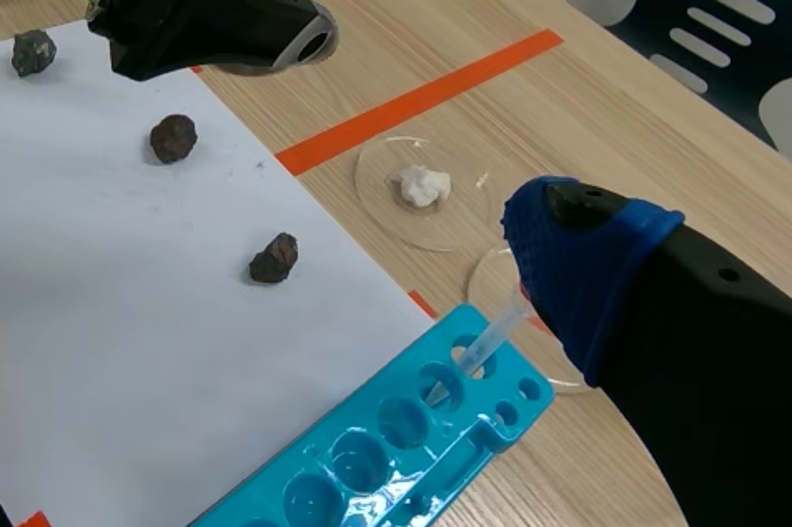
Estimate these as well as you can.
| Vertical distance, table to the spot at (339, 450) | 6 cm |
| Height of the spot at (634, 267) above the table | 23 cm |
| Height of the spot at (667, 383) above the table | 22 cm |
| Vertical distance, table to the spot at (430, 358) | 7 cm |
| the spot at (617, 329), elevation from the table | 22 cm |
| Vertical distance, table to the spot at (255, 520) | 7 cm |
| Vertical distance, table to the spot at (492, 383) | 7 cm |
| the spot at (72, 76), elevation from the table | 0 cm |
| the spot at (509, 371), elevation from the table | 7 cm |
